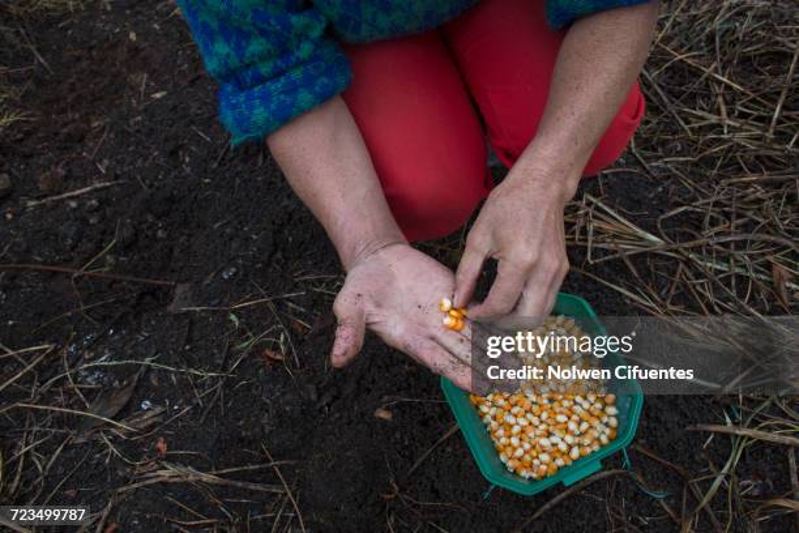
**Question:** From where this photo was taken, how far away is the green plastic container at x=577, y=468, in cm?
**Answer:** 78.0 centimeters

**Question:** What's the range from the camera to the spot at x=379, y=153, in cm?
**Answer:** 84.4 centimeters

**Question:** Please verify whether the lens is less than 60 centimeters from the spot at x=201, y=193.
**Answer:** no

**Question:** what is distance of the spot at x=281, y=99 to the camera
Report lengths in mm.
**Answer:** 752 millimeters

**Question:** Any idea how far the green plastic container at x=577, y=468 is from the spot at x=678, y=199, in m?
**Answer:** 0.362 meters

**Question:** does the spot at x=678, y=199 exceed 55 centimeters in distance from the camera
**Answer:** yes

